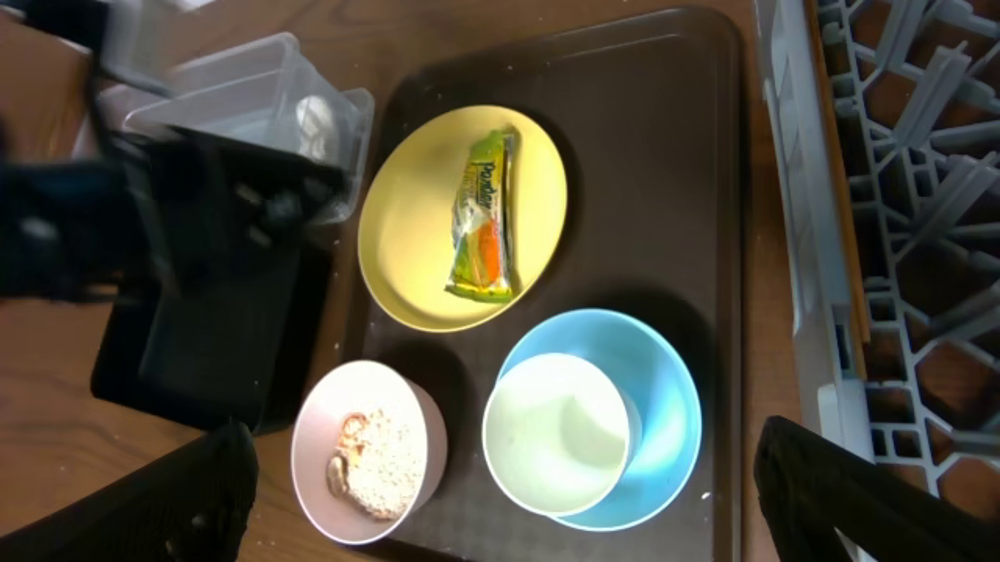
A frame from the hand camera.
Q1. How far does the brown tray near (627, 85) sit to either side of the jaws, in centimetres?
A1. 9.6cm right

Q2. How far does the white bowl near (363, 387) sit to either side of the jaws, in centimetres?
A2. 10.0cm left

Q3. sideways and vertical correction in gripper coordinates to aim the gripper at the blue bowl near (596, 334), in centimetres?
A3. 6.1cm right, then 9.0cm down

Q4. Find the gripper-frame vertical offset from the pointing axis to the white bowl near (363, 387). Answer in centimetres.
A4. 16.0cm down

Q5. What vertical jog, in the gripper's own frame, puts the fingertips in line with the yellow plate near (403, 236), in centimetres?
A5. 7.5cm down

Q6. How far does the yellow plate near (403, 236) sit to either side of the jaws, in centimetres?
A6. 8.0cm left

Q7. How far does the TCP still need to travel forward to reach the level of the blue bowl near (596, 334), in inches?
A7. 7.8in

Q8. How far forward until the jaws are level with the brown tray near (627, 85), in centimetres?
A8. 32.9cm

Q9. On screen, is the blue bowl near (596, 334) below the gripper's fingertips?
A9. no

